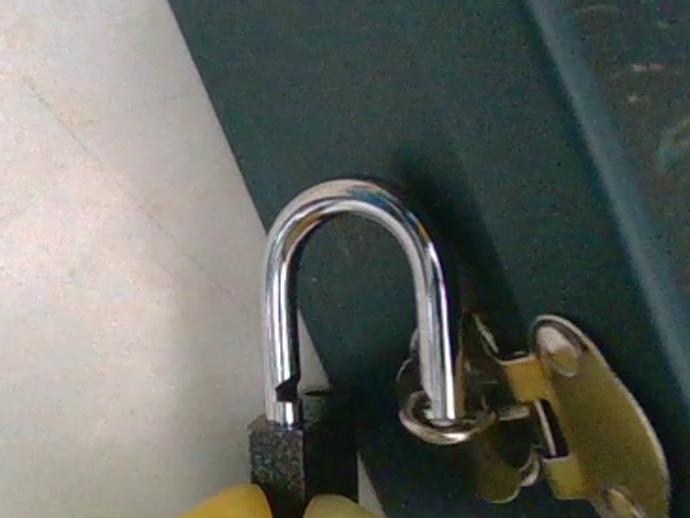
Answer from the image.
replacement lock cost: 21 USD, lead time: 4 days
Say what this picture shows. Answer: A close-up of an open padlock at the ring of a brass-coloured latch on a dark green surface.
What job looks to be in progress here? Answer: Putting on or removing a padlock
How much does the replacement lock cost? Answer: 21 USD
I'm wondering how far the silver shackle seen at column 352, row 208 is from the brass hasp seen at column 563, row 432. [cm] A rough figure will do. Answer: I'd say 3 centimeters.
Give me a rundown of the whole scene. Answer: An open padlock with a shiny silver shackle and a dark body is at the bottom centre, with yellow fingertips at the lower edge. The free end of the shackle is at a metal ring on a brass-coloured latch, which is mounted on a dark green surface. A pale, off-white surface fills the left side.
